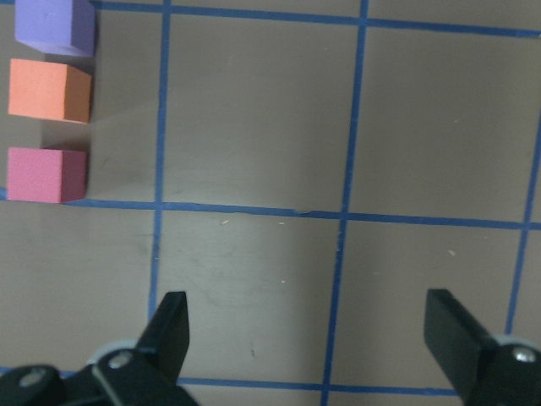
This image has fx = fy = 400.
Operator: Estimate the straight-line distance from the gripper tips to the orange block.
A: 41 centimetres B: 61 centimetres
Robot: A: 41 centimetres
